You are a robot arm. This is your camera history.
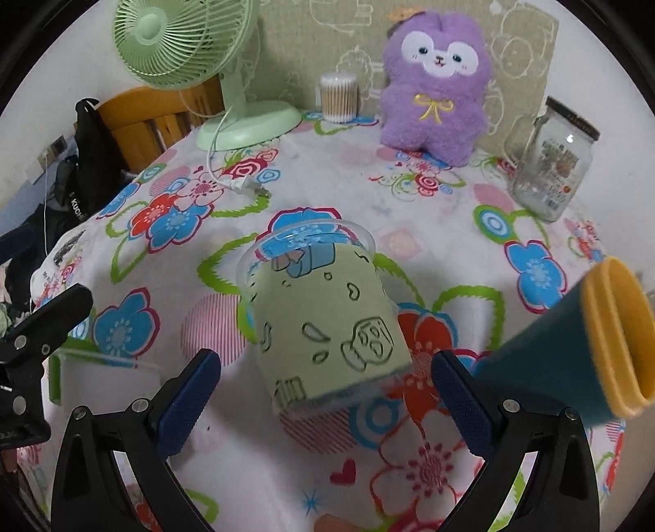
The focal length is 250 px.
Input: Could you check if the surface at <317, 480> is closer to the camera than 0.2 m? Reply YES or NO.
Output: YES.
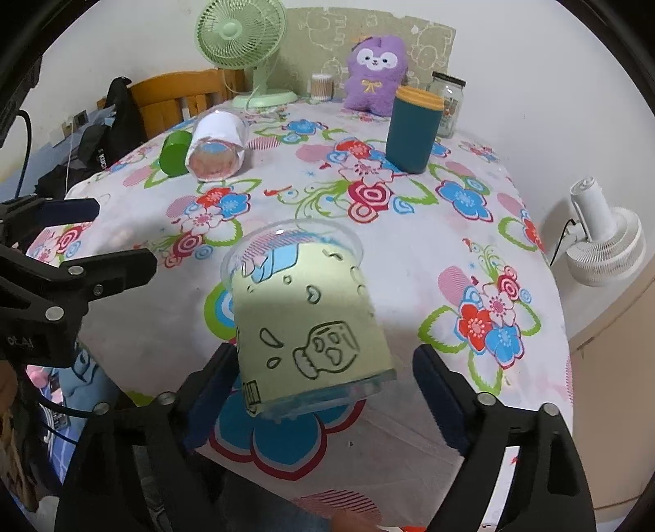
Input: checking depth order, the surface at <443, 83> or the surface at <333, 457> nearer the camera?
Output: surface at <333, 457>
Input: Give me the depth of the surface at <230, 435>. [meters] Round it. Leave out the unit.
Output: 0.11
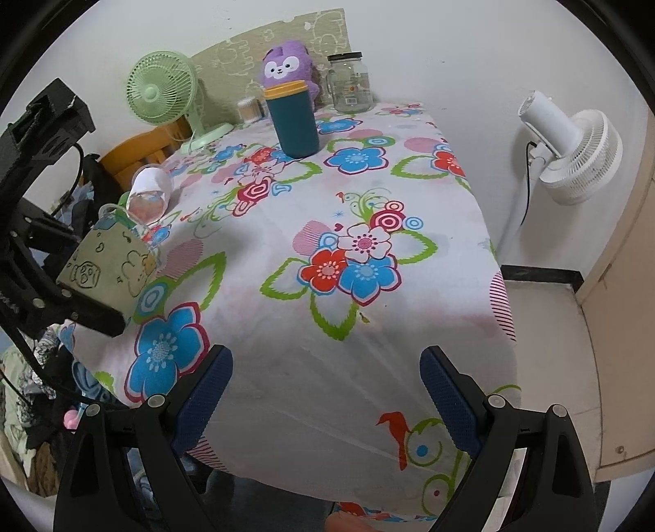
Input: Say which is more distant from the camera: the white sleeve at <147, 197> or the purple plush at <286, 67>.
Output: purple plush
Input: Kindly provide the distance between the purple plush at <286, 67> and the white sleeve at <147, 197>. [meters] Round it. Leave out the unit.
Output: 0.45
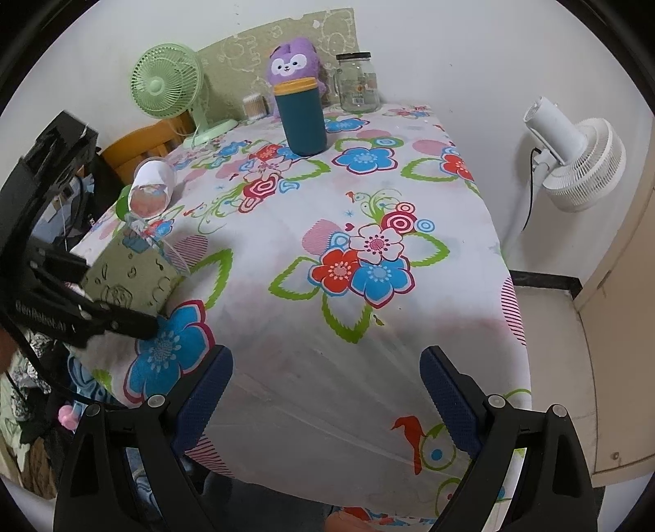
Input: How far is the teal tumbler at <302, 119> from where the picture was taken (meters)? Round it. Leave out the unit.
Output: 0.28
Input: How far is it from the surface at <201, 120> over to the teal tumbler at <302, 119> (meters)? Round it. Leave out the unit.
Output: 0.48
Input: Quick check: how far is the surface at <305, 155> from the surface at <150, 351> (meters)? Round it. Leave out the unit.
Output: 0.30
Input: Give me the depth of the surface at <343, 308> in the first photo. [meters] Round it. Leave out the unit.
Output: 0.09
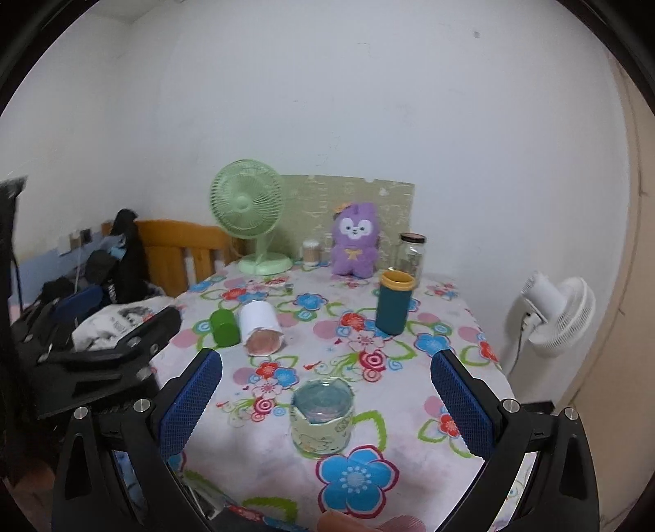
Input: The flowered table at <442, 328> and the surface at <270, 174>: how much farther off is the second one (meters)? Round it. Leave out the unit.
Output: 0.11
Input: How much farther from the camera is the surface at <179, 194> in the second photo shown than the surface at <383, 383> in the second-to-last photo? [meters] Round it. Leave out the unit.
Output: 0.12
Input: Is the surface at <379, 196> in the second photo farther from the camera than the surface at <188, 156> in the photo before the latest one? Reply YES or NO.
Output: NO.
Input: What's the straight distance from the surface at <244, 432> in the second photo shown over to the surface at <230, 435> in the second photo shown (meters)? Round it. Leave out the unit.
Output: 0.01
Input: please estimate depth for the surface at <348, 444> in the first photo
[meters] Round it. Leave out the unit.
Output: 0.12
